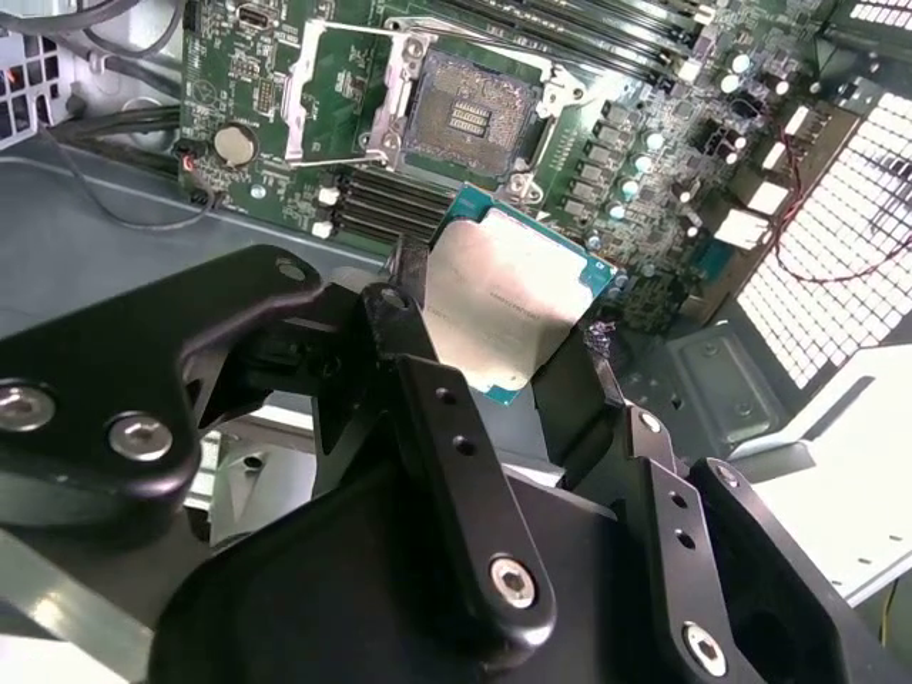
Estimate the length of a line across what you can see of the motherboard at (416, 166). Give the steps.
Real span ~ 30.3 cm
Edge pixels: (184, 166), (774, 166)
Span in pixels = 774 - 184 = 590 px
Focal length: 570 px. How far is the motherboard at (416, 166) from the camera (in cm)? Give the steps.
Depth = focal length * real span / span in pixels = 570 * 30.3 / 590 = 29.3 cm
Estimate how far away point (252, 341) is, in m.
0.10
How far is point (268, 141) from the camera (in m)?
0.30
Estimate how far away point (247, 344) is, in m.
0.10
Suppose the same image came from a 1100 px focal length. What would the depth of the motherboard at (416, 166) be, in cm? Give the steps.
Depth = focal length * real span / span in pixels = 1100 * 30.3 / 590 = 56.5 cm
